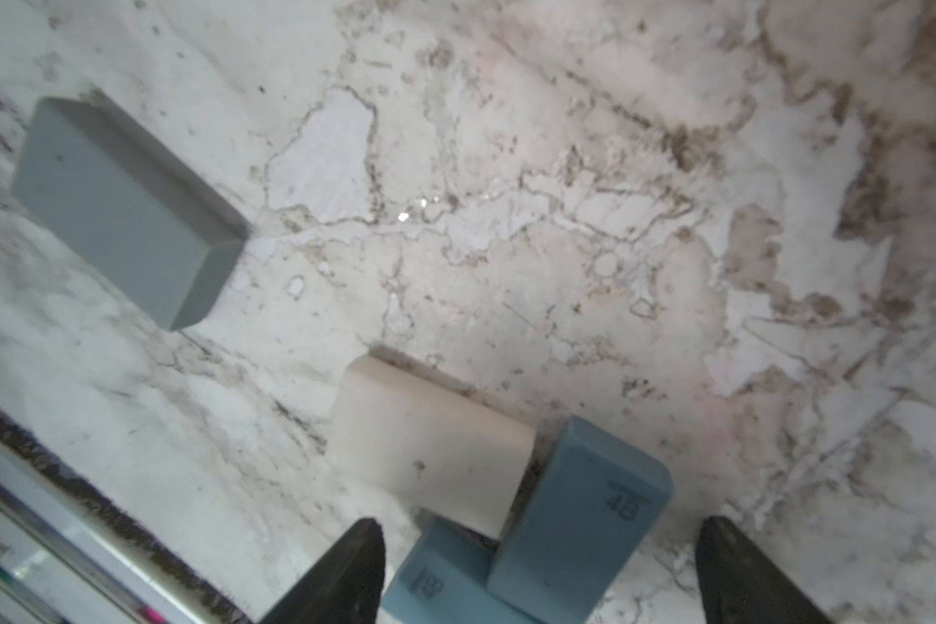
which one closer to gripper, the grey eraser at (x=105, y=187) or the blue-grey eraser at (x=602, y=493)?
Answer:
The blue-grey eraser is the closer one.
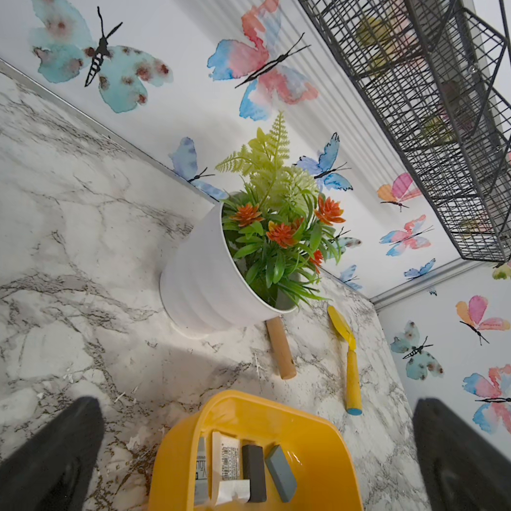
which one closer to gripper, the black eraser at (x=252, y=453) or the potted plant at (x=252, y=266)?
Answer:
The potted plant is the closer one.
